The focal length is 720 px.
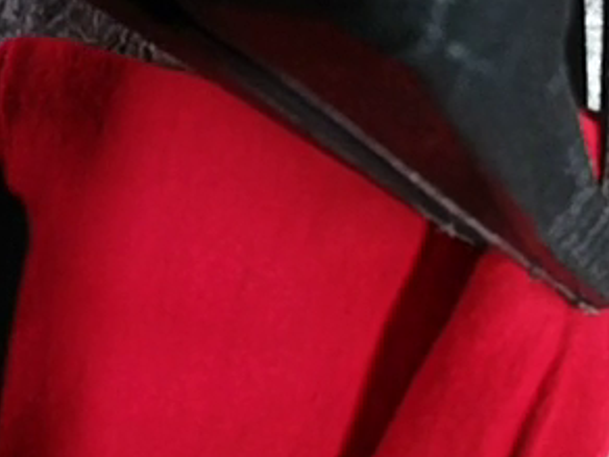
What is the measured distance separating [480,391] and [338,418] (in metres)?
0.024

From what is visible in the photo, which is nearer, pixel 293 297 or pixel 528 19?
pixel 528 19

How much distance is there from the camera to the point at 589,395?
93 mm

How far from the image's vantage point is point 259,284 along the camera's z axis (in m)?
0.107

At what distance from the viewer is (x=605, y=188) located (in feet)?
0.260

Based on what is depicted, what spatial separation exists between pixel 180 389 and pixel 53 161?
0.130 ft

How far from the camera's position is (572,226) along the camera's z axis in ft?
0.228

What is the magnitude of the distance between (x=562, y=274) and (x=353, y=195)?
3.7 centimetres

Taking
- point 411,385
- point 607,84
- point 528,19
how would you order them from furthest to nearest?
point 411,385 → point 607,84 → point 528,19

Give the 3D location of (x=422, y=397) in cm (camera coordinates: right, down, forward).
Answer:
(1.6, 2.4, 9.7)

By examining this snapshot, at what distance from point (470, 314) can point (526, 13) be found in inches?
2.38

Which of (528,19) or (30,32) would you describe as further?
(30,32)

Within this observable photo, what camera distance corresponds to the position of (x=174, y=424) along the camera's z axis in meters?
0.107

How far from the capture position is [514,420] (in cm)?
9.1

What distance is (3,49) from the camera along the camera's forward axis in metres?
0.107

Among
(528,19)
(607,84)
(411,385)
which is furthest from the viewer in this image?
(411,385)

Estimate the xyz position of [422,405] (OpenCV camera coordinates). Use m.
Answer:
(0.016, 0.025, 0.096)

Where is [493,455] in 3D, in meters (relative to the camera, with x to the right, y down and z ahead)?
(0.025, 0.031, 0.091)

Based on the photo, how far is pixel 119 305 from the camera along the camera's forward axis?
0.349 ft

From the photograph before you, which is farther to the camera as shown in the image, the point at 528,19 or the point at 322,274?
the point at 322,274

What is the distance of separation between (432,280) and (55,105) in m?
0.064

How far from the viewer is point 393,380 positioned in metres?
0.107

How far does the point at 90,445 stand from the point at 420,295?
56mm
